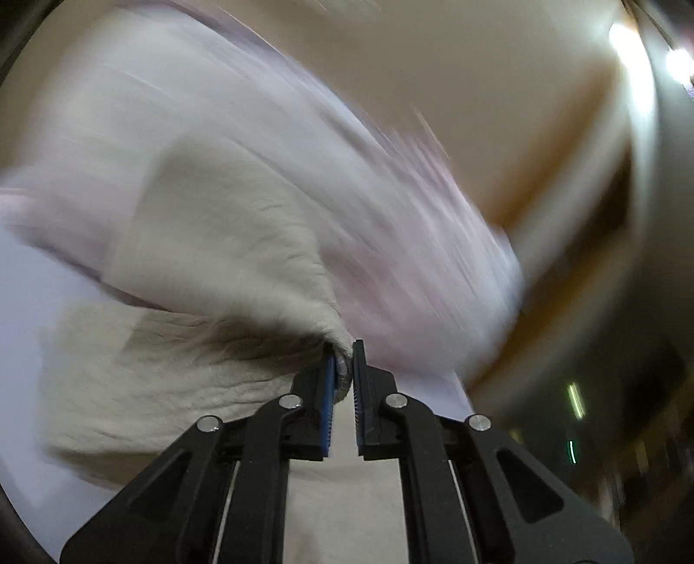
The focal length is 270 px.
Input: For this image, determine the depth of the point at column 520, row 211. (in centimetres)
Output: around 55.9 cm
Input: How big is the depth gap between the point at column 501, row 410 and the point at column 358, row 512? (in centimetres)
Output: around 121.1 cm
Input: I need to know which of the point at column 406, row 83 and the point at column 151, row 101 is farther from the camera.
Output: the point at column 406, row 83
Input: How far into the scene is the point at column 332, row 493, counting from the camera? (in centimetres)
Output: around 20.4 cm
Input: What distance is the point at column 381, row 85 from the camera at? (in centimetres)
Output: around 33.1 cm
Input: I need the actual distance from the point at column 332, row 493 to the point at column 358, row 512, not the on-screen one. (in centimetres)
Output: around 3.8 cm
